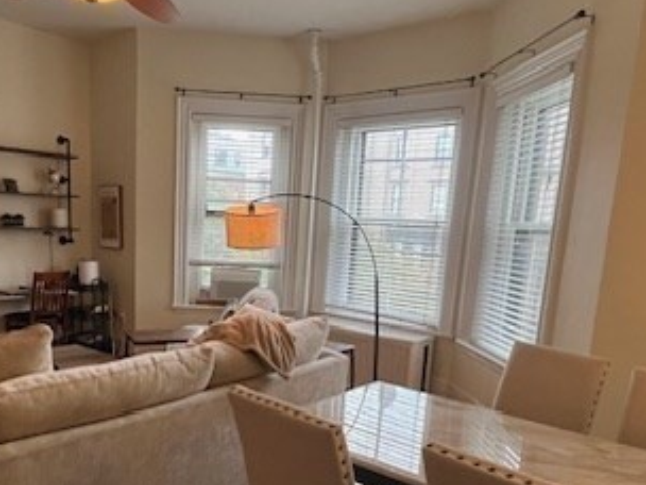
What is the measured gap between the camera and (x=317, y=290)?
16.5 ft

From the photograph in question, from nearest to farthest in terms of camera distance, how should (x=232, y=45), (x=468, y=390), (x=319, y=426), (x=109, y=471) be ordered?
(x=319, y=426)
(x=109, y=471)
(x=468, y=390)
(x=232, y=45)

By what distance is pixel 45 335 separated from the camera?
1969 millimetres

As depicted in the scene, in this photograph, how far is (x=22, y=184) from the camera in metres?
4.83

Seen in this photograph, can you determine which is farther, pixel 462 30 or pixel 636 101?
pixel 462 30

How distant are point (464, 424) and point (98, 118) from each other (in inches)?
178

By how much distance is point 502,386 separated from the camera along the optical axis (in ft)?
7.56

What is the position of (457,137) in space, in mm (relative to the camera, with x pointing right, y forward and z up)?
(941, 4427, 715)

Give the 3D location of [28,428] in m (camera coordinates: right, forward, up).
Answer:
(-0.94, 1.62, -0.59)

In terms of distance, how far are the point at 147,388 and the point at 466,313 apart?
2.85 meters

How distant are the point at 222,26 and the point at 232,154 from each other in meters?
0.99

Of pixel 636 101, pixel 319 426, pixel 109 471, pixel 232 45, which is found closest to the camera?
pixel 319 426

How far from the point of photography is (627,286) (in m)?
2.73

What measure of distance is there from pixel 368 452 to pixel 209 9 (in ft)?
12.3

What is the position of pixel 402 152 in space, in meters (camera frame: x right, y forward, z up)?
(0.59, 4.73, 0.66)

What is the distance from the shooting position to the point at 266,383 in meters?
2.52

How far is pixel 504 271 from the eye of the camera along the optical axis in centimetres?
390

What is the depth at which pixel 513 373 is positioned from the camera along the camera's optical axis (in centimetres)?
230

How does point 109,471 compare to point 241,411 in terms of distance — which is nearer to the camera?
point 241,411

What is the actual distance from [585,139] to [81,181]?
418 cm

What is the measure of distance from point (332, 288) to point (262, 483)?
355 cm

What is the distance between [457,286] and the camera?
171 inches

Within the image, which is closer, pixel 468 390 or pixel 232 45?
pixel 468 390
